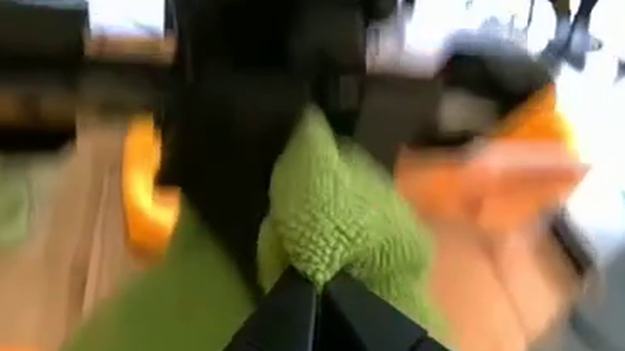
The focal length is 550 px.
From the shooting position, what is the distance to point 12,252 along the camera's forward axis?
1.535 feet

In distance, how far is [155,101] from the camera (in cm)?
14.6

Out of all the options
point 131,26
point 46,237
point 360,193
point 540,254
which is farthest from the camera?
point 131,26

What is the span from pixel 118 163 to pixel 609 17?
3782 mm

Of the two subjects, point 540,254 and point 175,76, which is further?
point 540,254

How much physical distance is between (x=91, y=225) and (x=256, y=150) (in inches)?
16.69

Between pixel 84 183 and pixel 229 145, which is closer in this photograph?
pixel 229 145

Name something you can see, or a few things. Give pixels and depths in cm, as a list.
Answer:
- green towel (313,237): 10.7 cm

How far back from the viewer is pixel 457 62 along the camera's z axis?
0.18 meters

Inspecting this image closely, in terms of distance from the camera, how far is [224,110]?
135mm

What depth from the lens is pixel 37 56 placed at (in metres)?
0.12

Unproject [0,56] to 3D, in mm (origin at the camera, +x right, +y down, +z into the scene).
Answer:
(-70, -27, 118)

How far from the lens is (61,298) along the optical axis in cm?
44.5

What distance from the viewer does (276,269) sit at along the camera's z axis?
0.11 m

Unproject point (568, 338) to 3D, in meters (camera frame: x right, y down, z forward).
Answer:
(0.174, 0.112, 0.381)

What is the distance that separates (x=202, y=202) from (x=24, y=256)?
398 millimetres

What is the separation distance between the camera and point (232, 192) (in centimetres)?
14.6

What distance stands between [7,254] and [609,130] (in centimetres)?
280.5
